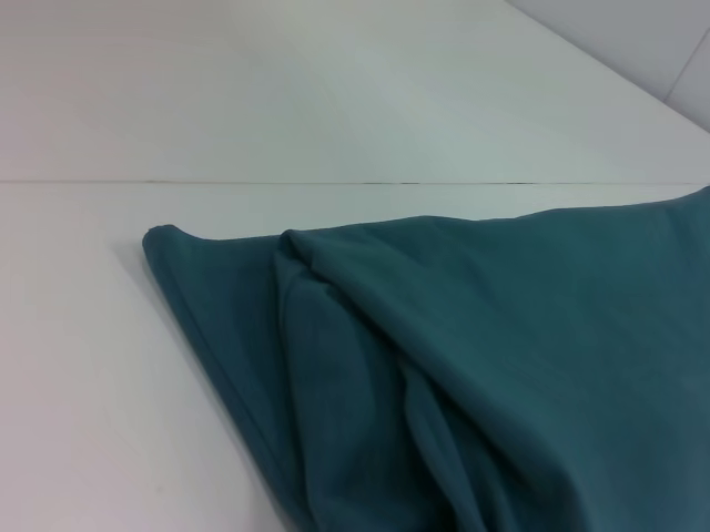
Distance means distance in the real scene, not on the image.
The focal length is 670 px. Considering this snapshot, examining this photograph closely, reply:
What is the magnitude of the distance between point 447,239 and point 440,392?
0.128 m

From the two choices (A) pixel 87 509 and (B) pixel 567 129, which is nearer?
(A) pixel 87 509

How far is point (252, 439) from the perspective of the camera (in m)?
0.242

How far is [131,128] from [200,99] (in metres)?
0.074

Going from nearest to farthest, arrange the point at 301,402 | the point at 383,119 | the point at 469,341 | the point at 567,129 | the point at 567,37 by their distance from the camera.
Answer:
1. the point at 301,402
2. the point at 469,341
3. the point at 383,119
4. the point at 567,129
5. the point at 567,37

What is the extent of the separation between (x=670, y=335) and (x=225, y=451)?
276 mm

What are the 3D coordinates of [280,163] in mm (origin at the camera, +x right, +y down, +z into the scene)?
(-43, -68, 425)

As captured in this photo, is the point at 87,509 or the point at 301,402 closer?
the point at 87,509

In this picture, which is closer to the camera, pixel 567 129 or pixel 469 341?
pixel 469 341

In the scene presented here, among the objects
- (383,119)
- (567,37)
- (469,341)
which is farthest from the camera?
(567,37)

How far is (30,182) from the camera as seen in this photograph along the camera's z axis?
1.074ft

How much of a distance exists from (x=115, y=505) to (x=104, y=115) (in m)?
0.261

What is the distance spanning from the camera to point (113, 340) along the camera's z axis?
0.867 feet

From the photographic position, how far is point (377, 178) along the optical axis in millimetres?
451

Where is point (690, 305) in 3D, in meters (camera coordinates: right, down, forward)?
(0.216, 0.022, 0.431)

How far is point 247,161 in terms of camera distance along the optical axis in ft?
1.355

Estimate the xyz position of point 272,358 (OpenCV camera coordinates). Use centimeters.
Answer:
(-3.0, 3.6, 27.3)

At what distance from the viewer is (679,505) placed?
0.949ft

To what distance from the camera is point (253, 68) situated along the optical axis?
1.759 feet

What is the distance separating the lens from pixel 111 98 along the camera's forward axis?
1.381ft

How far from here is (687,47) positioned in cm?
89.6

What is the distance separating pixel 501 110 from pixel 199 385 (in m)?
0.494

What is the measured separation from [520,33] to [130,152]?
29.35 inches
